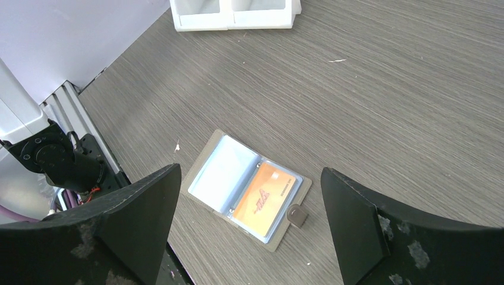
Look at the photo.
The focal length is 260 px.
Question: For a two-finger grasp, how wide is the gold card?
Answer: 0.053 m

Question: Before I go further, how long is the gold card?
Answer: 0.086 m

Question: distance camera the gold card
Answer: 0.342 m

